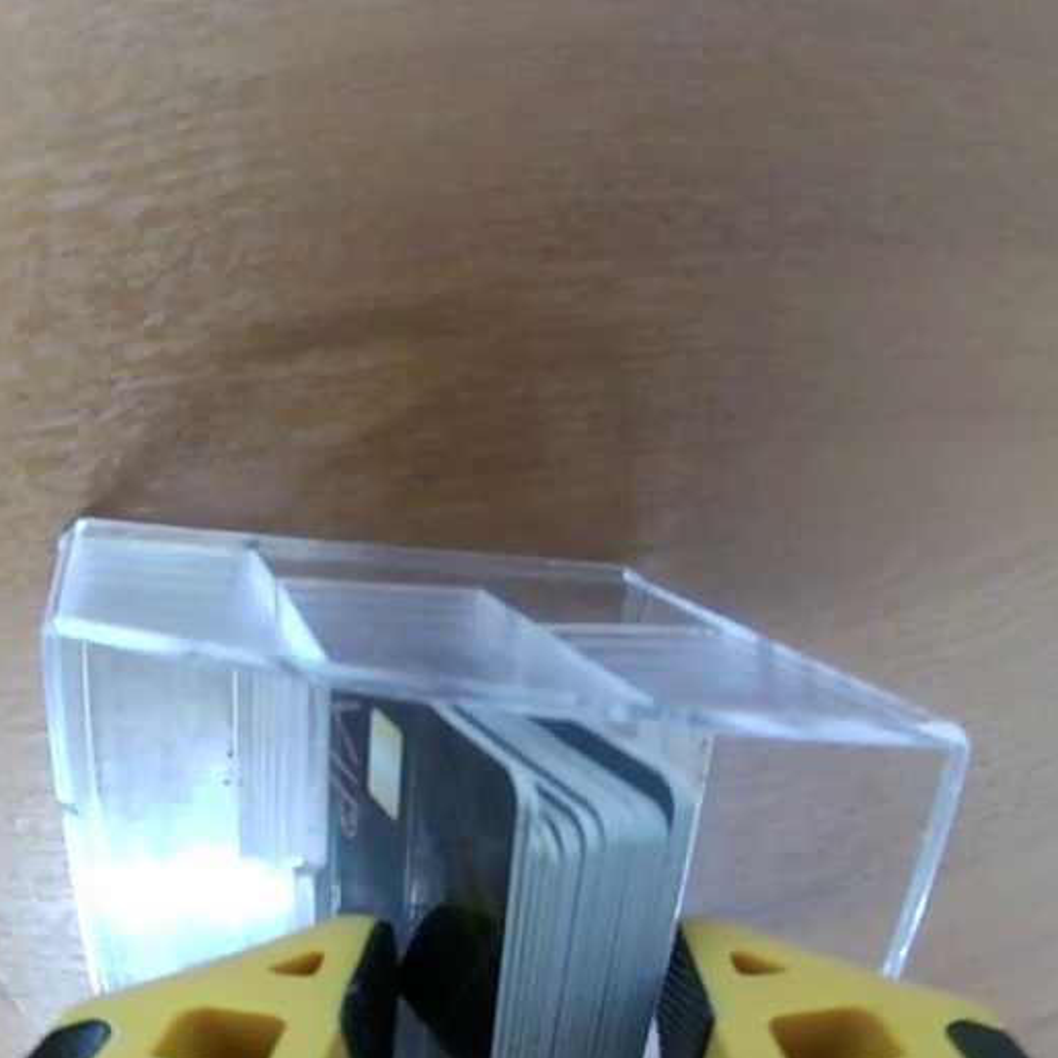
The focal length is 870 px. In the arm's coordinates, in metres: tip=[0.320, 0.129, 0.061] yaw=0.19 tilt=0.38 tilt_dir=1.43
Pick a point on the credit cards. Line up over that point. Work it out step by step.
Credit cards: pixel (574, 845)
Going straight down, the gripper lands at: (572, 931)
Gap right in the image: about -0.002 m
Gap up in the image: about 0.021 m
Image right, in the arm's axes = (cos(yaw), sin(yaw)) = (cos(0.19), sin(0.19)) = (0.982, 0.189)
Image up, in the arm's axes = (-sin(yaw), cos(yaw)) = (-0.189, 0.982)
Move = gap right * image right + gap up * image up = -0.002 * (0.982, 0.189) + 0.021 * (-0.189, 0.982) = (-0.006, 0.020) m
New position = tip + move = (0.320, 0.129) + (-0.006, 0.020) = (0.314, 0.149) m
Distance to move = sqrt((-0.006)^2 + 0.020^2) = 0.021 m
Lined up before the move (within 0.02 m)? 0.021 >= 0.02, so no
